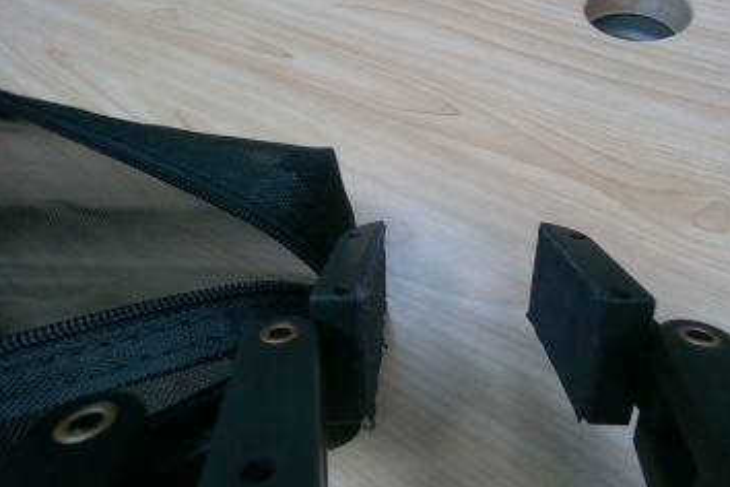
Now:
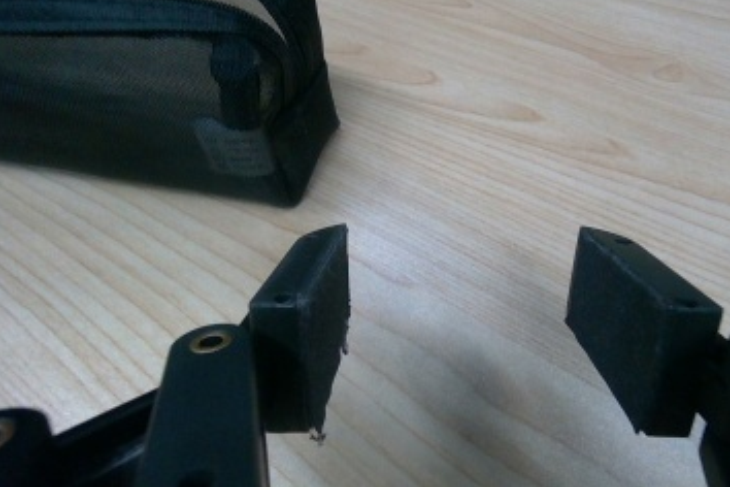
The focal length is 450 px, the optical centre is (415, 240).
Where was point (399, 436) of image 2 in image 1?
out of view
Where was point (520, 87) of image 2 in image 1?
[515, 247]
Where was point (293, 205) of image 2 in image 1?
hidden
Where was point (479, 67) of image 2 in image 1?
[464, 213]
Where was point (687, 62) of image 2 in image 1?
out of view
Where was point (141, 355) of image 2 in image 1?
out of view
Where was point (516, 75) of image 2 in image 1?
[511, 226]
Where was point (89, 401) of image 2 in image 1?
out of view
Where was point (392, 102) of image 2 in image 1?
hidden
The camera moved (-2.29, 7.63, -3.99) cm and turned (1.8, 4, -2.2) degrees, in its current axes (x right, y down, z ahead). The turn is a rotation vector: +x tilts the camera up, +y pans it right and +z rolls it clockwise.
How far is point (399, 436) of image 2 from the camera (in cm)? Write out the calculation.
Match in image 1: out of view, so can't triangulate
Depth ≈ 12.0 cm
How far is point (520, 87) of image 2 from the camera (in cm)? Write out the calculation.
Match in image 1: (515, 247)
Lens distortion: small
With the camera's turn undone = (515, 247) rotated by (-1.8, -4, 2.2) degrees = (482, 264)
Disparity in y = 264 - 87 = 177 px
Pixels from centre = 264 - 240 = 24 px
Depth = (focal length × move down - pixels from centre × move ahead) / disparity = (450 × 7.63 - 24 × (-3.99)) / 177 = (3433.5 - (-95.76)) / 177 = 3529.26 / 177 = 19.9 cm
